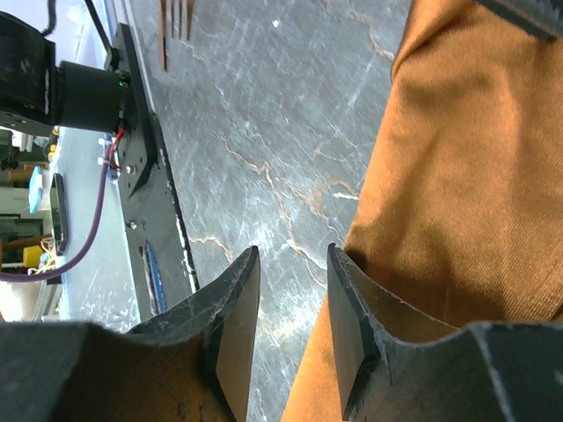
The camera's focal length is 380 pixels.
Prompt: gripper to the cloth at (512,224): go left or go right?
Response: In this image, the cloth sits on the gripper's right.

